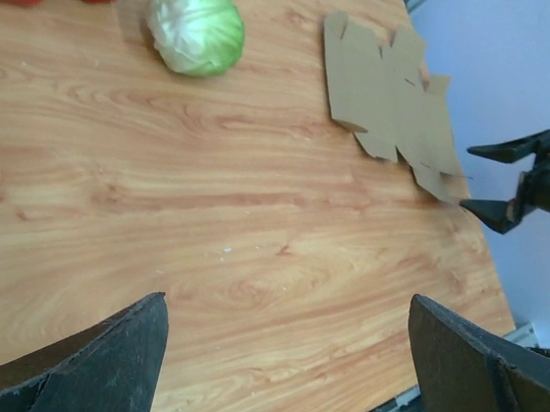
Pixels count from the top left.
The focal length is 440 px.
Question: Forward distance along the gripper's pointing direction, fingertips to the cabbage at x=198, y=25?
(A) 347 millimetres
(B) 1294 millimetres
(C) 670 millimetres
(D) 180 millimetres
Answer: A

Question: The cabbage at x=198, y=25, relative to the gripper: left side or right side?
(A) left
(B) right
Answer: A

